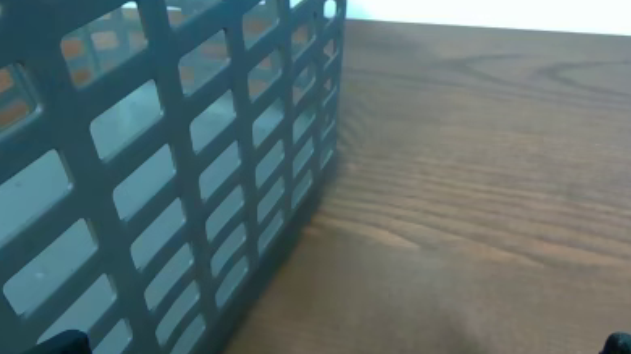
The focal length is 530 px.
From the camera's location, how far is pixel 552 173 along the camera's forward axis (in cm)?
36.7

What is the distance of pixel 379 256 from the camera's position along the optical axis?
1.048 feet

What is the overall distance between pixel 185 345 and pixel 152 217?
0.079 meters

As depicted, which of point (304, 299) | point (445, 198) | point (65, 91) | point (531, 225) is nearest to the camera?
point (65, 91)

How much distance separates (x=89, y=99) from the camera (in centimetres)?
13.1

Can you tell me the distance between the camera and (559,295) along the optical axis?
286mm

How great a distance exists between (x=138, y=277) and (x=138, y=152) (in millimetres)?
44

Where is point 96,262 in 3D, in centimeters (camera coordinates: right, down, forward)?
(-6.2, 2.4, 15.2)

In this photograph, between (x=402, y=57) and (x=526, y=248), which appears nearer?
(x=526, y=248)

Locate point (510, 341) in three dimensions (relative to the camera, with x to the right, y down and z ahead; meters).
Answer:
(0.101, 0.085, 0.266)

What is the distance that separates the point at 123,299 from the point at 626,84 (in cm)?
46.1

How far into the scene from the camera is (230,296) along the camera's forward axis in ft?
0.818

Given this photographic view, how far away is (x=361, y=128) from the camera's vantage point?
0.429 m

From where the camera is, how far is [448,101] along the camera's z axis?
17.87 inches

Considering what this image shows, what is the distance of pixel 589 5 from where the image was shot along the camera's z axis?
20.83 inches

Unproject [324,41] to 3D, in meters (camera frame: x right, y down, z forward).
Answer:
(0.005, -0.068, 0.265)

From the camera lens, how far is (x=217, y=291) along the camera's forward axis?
0.775 feet

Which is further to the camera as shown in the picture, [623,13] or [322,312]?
[623,13]

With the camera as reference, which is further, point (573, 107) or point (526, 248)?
point (573, 107)

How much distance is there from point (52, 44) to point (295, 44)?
0.453 ft

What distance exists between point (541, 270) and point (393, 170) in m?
0.127

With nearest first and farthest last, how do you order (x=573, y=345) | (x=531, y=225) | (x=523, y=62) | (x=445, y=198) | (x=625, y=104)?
(x=573, y=345)
(x=531, y=225)
(x=445, y=198)
(x=625, y=104)
(x=523, y=62)

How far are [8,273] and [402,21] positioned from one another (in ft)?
1.766
